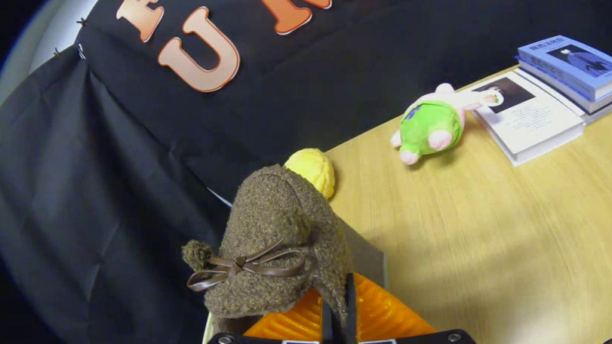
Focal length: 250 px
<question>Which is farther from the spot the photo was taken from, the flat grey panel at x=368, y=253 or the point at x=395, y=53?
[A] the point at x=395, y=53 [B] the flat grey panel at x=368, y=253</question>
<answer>A</answer>
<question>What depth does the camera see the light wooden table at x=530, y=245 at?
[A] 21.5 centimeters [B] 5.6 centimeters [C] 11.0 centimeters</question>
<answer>A</answer>
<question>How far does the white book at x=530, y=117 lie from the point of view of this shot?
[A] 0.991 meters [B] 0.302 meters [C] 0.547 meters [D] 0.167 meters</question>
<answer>B</answer>
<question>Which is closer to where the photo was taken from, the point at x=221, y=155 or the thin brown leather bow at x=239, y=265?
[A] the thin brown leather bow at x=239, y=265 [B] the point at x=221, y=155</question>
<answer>A</answer>
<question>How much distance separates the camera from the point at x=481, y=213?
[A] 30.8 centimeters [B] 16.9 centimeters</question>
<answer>A</answer>
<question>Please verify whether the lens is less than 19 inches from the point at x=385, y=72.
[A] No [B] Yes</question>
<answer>A</answer>
